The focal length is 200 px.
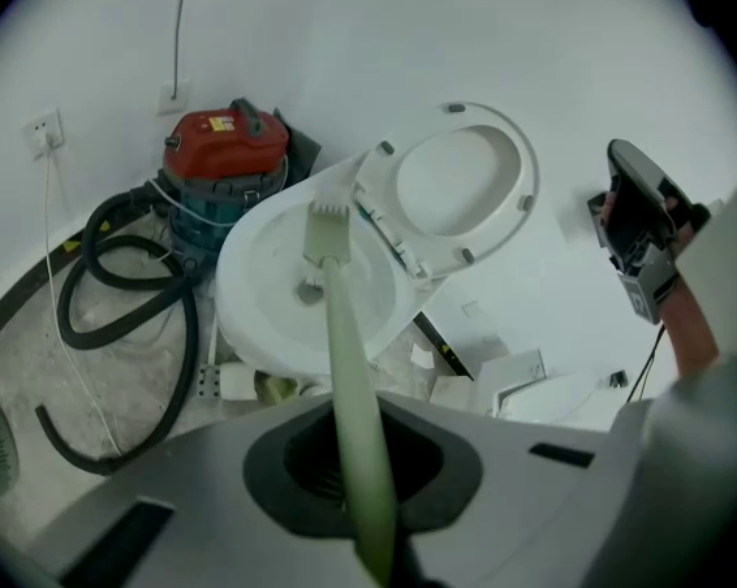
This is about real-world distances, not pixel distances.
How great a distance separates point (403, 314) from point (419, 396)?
0.811 m

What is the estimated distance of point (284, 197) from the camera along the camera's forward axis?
1.156 ft

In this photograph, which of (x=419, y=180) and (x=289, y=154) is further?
(x=289, y=154)

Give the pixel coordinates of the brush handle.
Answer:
(347,355)

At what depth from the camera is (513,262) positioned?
2.534 ft

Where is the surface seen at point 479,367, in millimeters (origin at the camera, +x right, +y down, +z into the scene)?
(757, 492, 1195)

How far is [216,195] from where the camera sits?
13.15 inches

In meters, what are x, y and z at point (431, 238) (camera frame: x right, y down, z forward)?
(0.155, -0.135, 0.464)

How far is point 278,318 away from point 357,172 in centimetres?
40.7

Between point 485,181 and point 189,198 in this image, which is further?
point 485,181

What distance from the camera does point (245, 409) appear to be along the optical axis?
48.5 cm

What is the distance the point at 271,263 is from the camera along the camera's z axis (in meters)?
0.408

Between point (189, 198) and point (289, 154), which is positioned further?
point (289, 154)

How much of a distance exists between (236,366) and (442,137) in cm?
78.3

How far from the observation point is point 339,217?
0.596 feet

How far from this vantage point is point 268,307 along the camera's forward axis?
1.330 feet

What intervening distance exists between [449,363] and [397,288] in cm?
107.1

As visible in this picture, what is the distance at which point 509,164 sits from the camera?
1.160 ft
